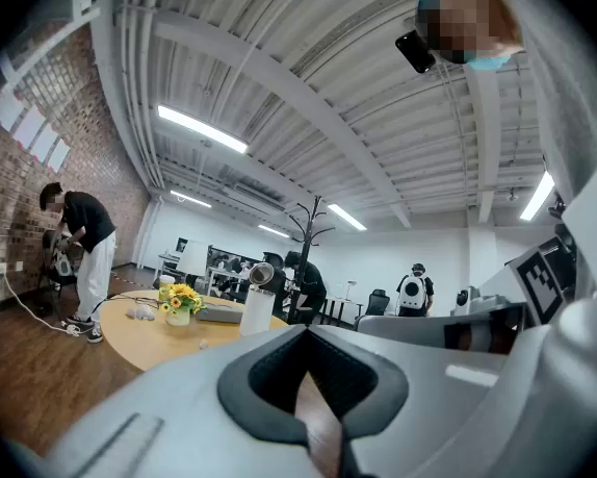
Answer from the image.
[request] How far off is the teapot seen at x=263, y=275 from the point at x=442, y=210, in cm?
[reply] It's about 392.7cm.
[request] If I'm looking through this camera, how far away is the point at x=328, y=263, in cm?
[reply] Depth: 466.9cm.
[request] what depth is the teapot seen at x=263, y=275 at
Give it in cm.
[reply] It's about 79.5cm away.
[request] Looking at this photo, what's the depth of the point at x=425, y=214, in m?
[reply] That's 3.048m.
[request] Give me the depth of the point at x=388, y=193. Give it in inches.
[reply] I'd say 98.4in.
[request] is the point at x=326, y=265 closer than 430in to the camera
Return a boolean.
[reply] True
